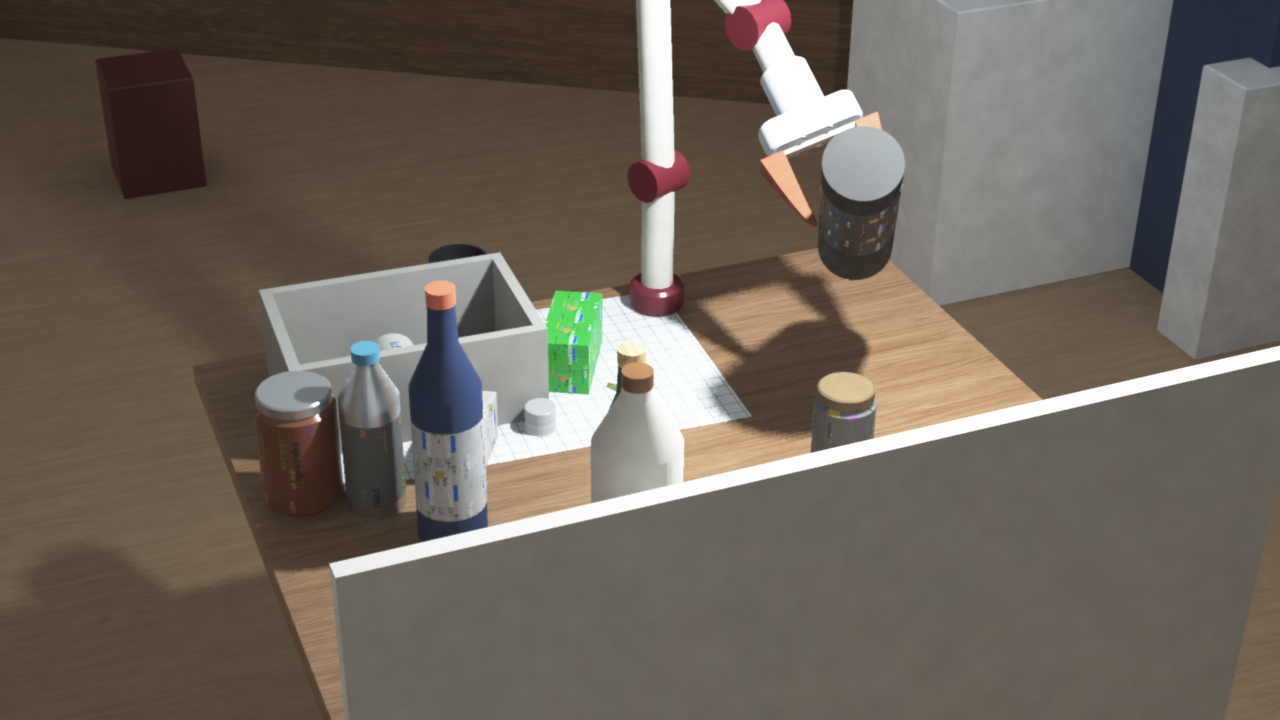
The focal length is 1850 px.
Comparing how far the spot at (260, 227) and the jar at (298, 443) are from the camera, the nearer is the jar at (298, 443).
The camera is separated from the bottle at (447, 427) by 1.90 m.
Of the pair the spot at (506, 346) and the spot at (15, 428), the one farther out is the spot at (15, 428).
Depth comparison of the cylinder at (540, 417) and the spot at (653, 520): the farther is the cylinder at (540, 417).
